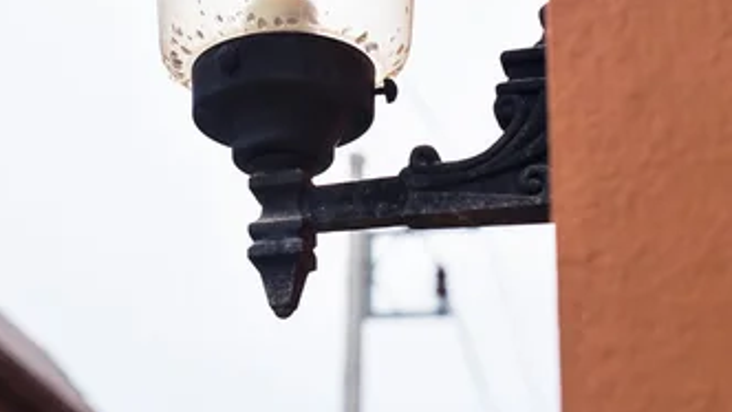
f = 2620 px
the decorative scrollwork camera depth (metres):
1.78
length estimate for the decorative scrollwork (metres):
0.22
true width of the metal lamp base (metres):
0.13
